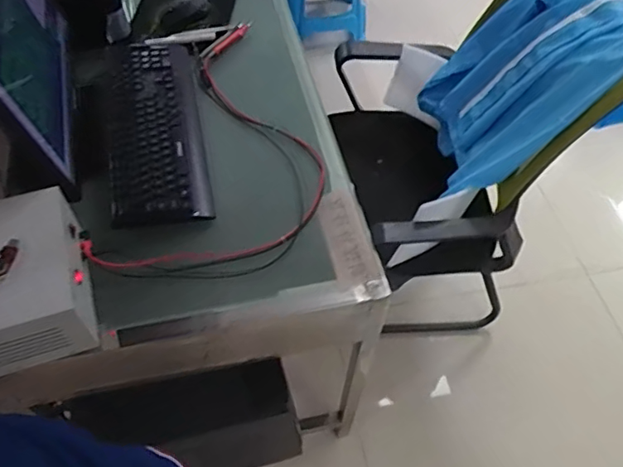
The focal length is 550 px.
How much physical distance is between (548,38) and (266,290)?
0.674 m

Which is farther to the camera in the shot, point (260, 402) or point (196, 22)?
point (196, 22)

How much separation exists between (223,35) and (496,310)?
0.987 m

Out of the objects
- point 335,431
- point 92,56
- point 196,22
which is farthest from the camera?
point 335,431

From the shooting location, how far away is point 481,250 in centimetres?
120.7

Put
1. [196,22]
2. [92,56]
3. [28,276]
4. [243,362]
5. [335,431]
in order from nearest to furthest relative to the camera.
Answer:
[28,276], [243,362], [92,56], [196,22], [335,431]

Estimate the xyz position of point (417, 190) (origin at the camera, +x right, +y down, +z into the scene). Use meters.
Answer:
(0.259, -0.106, 1.345)

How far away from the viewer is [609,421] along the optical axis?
162.4 centimetres

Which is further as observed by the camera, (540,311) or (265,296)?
(540,311)

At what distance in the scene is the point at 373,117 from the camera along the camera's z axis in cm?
142.9

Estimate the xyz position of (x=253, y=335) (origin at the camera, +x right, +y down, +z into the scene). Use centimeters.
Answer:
(-8.6, 15.0, 79.9)

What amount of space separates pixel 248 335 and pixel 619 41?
0.750m

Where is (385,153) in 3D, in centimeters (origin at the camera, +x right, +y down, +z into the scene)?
(18.5, -20.0, 137.8)

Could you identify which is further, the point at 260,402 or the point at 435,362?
the point at 435,362

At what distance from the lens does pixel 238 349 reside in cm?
83.1

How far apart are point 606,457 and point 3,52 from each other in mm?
1854

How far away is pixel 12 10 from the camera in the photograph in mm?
962

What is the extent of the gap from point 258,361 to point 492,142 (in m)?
0.607

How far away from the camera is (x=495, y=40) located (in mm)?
1107

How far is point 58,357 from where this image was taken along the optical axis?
2.314ft

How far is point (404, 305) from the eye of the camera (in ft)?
5.165

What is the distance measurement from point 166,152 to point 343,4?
5.684ft

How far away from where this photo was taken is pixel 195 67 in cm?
103.0
